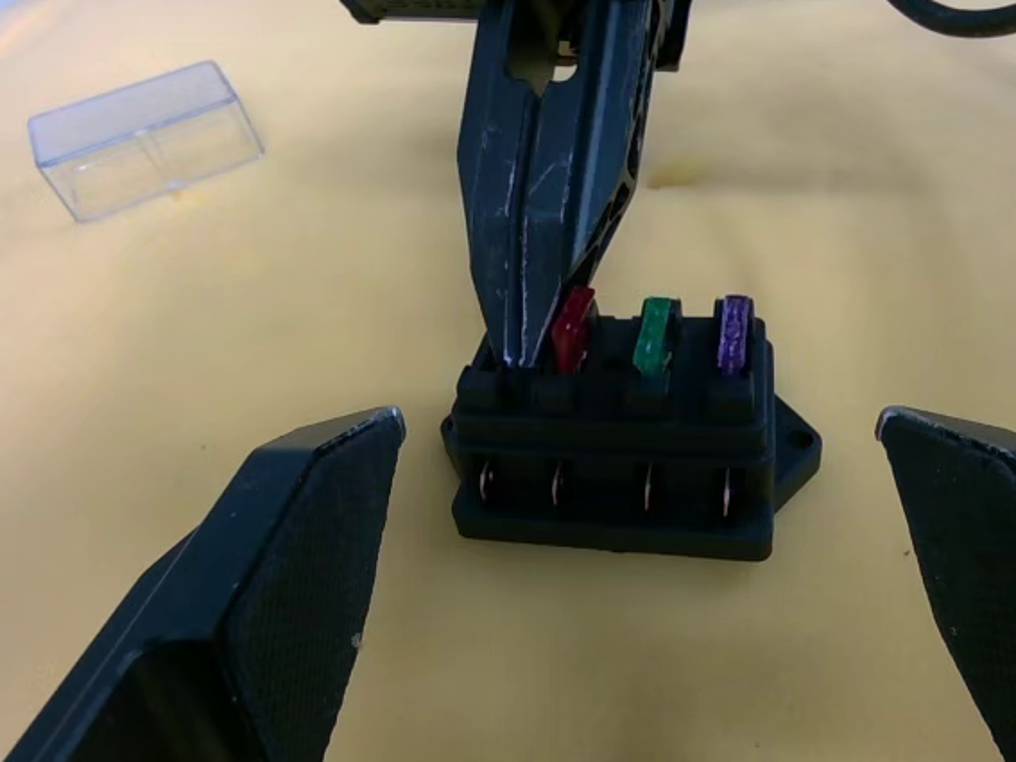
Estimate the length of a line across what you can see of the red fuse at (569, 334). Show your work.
Actual size ~ 1.6 cm
Edge pixels: (563, 374), (577, 287)
Size in pixels = sqrt((577 - 563)**2 + (374 - 287)**2) = 88 px
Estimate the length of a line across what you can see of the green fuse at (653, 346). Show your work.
Actual size ~ 1.5 cm
Edge pixels: (648, 375), (663, 297)
Size in pixels = sqrt((663 - 648)**2 + (375 - 297)**2) = 79 px
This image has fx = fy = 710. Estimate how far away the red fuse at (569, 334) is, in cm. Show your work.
Distance = focal length * actual size / size in pixels = 710 * 1.6 / 88 = 12.9 cm
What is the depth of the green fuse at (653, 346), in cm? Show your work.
Distance = focal length * actual size / size in pixels = 710 * 1.5 / 79 = 13.5 cm
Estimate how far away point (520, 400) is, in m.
0.133
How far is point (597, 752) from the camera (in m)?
0.118
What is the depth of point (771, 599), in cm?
13.4
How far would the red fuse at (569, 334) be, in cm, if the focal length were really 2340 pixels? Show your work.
Distance = focal length * actual size / size in pixels = 2340 * 1.6 / 88 = 42.5 cm
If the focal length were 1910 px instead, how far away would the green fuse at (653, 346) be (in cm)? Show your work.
Distance = focal length * actual size / size in pixels = 1910 * 1.5 / 79 = 36.3 cm
